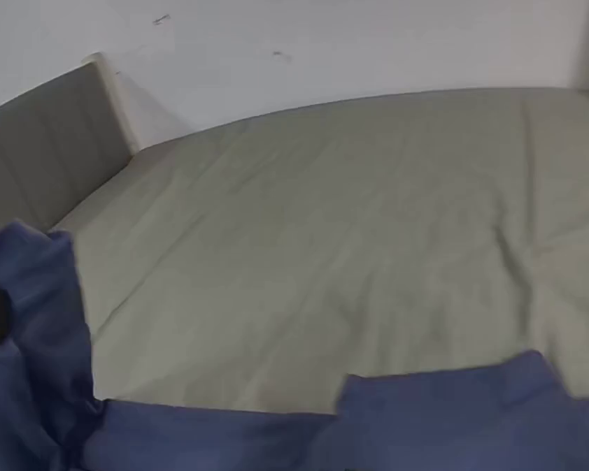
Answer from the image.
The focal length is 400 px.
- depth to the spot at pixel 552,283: 32.6 cm.
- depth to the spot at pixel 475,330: 30.6 cm.
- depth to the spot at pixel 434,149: 65.1 cm.
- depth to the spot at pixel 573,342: 26.4 cm.
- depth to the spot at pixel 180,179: 86.7 cm.
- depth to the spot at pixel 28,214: 88.7 cm.
